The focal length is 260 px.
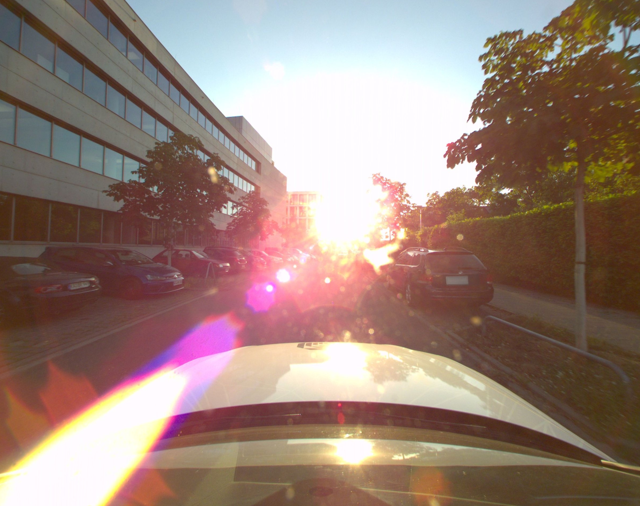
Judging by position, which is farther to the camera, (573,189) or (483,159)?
(483,159)

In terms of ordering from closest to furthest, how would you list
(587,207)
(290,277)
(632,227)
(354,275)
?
(632,227) < (587,207) < (290,277) < (354,275)

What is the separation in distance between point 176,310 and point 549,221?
34.1 ft

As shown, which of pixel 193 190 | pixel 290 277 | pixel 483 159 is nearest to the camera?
pixel 483 159

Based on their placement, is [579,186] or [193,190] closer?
[579,186]

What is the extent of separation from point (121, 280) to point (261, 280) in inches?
242

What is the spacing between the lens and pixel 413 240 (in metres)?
22.6

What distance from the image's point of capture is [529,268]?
838 centimetres

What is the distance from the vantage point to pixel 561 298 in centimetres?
731

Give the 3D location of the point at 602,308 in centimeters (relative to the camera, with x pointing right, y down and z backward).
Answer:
(649, 125, -615)

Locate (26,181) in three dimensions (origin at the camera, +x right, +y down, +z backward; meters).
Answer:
(-11.27, -2.71, -9.62)

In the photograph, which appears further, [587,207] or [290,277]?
[290,277]

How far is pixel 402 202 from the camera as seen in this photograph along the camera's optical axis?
43.4 ft

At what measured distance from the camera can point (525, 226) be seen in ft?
27.2

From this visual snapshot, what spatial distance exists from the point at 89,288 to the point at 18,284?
1.10 m

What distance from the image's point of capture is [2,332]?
177 inches

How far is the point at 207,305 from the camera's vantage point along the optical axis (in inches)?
277

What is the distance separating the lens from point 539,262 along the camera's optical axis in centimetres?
792

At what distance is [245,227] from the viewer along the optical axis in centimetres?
2088

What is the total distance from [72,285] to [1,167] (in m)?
8.12

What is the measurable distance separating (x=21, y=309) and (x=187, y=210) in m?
6.24

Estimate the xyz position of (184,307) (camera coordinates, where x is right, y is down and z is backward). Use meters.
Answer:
(-3.62, 1.43, -6.90)

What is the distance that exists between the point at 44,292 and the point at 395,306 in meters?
7.41
